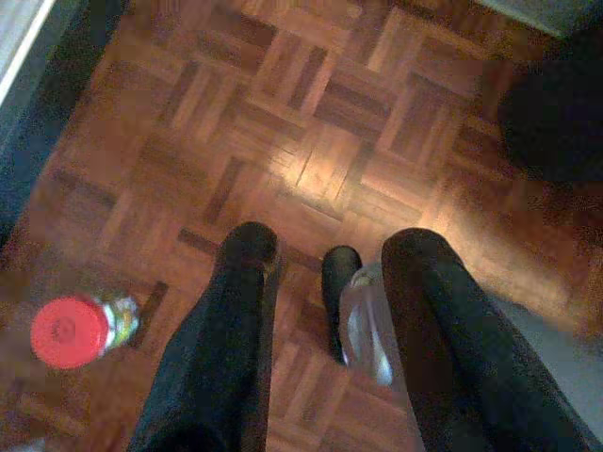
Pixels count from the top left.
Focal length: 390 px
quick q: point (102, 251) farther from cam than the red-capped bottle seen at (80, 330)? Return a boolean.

True

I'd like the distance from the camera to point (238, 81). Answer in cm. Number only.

66.5

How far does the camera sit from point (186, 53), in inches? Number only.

26.4

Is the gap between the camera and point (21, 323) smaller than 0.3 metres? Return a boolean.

False

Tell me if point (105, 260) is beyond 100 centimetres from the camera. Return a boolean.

False

